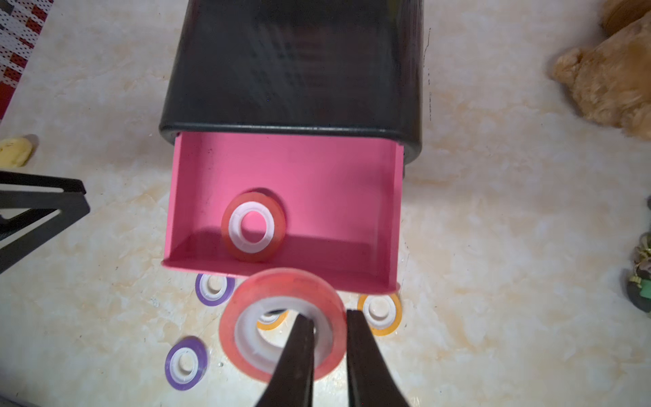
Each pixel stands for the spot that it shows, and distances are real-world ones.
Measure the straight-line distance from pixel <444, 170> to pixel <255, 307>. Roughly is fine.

About 31 cm.

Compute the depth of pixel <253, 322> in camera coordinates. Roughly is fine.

About 9 cm.

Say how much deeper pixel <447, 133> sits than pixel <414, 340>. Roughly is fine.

About 4 cm.

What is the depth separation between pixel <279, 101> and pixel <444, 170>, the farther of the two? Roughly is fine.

About 16 cm.

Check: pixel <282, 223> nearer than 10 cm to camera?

No.

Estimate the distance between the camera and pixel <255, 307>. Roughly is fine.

About 9 cm.

